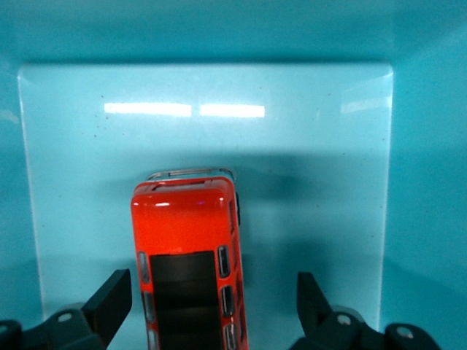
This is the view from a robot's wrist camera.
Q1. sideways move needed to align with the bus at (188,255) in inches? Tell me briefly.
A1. Roughly 0.4 inches to the left for the bus at (188,255).

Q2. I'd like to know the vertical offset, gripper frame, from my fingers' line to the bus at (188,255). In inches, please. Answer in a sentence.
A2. It's 1.2 inches up.

